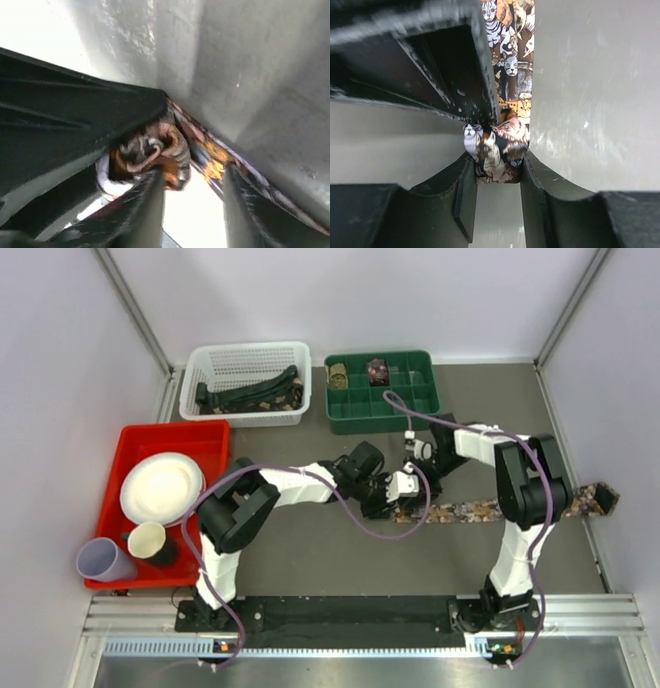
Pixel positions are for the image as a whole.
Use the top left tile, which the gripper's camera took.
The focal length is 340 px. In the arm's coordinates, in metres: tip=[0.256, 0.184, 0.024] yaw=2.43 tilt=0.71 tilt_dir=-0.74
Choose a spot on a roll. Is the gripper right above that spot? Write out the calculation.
Roll: at (147, 152)
Going straight down, the gripper lands at: (213, 152)
Error right in the image: about -0.021 m
Error up in the image: about 0.004 m
Image right, in the arm's axes = (cos(yaw), sin(yaw)) = (cos(2.43), sin(2.43)) = (-0.757, 0.653)
Image up, in the arm's axes = (-sin(yaw), cos(yaw)) = (-0.653, -0.757)
Move = error right * image right + error up * image up = -0.021 * (-0.757, 0.653) + 0.004 * (-0.653, -0.757) = (0.013, -0.017) m
Target = tip + move = (0.256, 0.184) + (0.013, -0.017) = (0.269, 0.167) m
Length of the move = sqrt(0.013^2 + (-0.017)^2) = 0.021 m
Lined up (within 0.02 m)? 0.021 >= 0.02, so no
